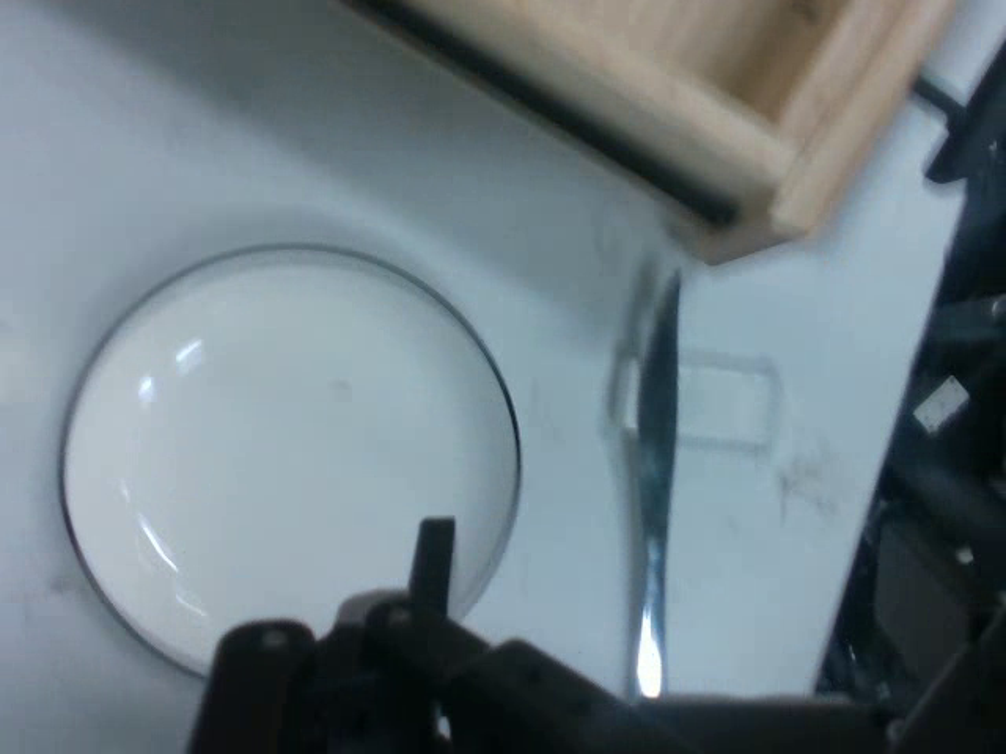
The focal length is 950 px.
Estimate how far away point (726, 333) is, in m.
0.418
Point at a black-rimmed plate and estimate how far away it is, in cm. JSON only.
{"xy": [236, 456], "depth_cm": 39.6}
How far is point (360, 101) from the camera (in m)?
0.403
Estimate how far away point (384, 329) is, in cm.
40.2
